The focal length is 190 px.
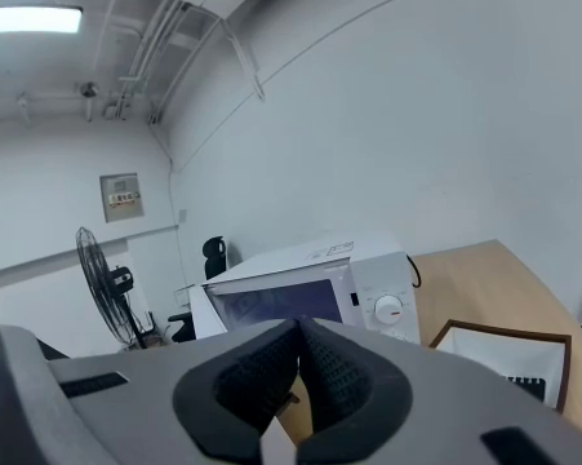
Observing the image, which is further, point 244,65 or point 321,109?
point 244,65

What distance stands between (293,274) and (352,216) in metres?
0.902

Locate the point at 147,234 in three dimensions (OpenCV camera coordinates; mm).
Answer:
(-1844, 42, 2212)

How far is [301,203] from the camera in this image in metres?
1.350

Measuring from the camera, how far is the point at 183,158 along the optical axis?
222.1 centimetres

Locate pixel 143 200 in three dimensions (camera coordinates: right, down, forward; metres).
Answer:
(-1.931, -0.395, 2.208)

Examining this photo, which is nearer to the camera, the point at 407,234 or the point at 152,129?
the point at 407,234

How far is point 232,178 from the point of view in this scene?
1.730 metres

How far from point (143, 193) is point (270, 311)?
255.2 centimetres

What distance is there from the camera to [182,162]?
2.262m

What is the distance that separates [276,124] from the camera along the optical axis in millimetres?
1327

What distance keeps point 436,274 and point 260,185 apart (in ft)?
4.372

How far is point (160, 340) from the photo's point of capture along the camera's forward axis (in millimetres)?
2053

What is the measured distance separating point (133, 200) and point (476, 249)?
3228 mm

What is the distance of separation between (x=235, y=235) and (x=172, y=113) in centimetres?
205.1

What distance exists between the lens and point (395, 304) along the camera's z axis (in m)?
0.255

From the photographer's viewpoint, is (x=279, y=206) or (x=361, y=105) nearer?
(x=361, y=105)

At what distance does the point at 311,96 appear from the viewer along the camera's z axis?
112.1cm

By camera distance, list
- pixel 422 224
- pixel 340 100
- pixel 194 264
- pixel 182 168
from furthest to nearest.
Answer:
pixel 194 264 > pixel 182 168 > pixel 340 100 > pixel 422 224

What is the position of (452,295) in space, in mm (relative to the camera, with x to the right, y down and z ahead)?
(495, 199, 491)

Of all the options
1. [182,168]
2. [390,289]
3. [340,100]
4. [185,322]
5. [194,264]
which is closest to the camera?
[390,289]

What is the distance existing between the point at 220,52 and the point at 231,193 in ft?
5.054

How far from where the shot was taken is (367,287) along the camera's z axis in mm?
280
